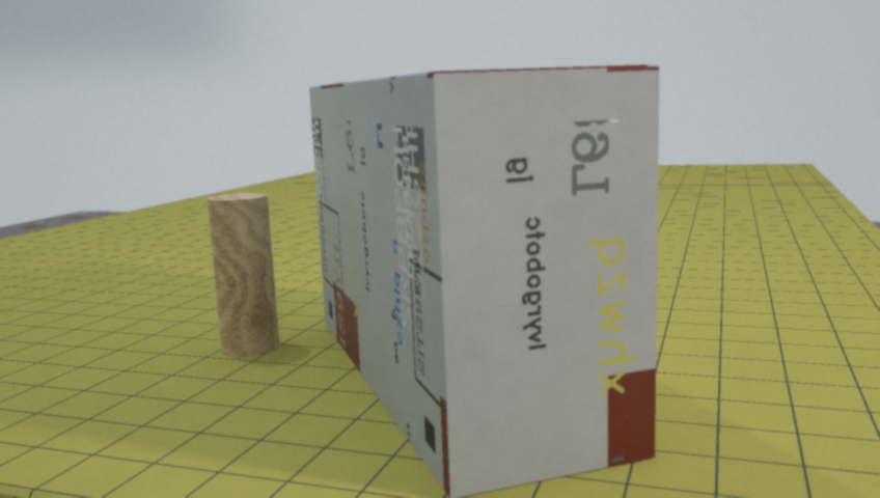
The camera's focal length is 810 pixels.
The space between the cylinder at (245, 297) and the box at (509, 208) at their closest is 3 centimeters.
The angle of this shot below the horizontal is 11 degrees.
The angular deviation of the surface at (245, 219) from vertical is 0 degrees.
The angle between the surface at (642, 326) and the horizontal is 90 degrees.
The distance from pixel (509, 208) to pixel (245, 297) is 22 centimeters.
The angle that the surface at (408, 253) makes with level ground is 90 degrees.
